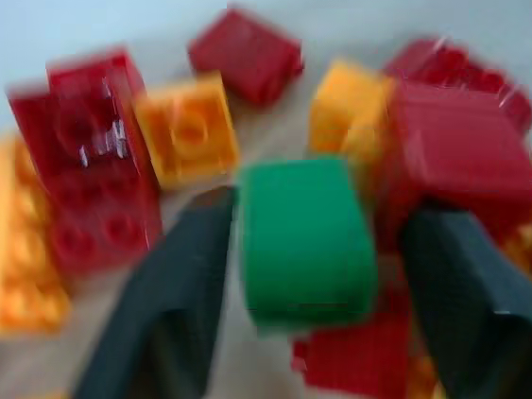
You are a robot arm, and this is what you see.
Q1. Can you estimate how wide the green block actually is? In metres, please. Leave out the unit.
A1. 0.029

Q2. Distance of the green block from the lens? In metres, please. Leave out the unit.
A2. 0.082

